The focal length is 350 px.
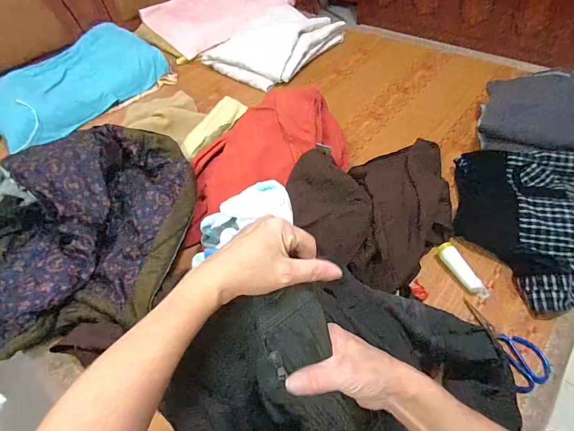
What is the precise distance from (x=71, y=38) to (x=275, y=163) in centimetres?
125.0

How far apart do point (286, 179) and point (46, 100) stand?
97.0 cm

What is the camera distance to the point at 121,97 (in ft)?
4.413

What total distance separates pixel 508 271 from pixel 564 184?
0.882ft

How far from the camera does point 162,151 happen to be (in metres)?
0.966

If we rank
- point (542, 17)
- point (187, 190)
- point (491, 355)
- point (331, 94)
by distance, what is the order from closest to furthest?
point (491, 355) < point (187, 190) < point (331, 94) < point (542, 17)

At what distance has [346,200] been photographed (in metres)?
0.798

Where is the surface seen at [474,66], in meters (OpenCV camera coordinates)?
(0.720, -0.572, 1.347)

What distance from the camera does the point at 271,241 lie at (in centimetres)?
32.3

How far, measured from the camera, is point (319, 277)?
336mm

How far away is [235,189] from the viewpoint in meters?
0.913

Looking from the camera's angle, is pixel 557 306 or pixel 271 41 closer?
pixel 557 306

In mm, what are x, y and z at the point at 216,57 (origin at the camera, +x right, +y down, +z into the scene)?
(-283, -629, 1397)

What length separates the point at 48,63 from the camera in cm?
130.8

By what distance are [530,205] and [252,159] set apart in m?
0.678

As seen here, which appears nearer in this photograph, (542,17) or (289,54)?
(289,54)

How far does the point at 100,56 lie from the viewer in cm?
136.2

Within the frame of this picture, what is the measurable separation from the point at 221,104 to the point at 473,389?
1.002 meters

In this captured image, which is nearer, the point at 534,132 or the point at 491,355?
the point at 491,355

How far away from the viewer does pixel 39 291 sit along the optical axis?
70.9cm

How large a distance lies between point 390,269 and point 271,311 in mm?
481

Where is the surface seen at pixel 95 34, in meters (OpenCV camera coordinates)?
(-0.780, -0.737, 1.427)

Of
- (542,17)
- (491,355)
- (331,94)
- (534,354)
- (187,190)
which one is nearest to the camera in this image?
(491,355)
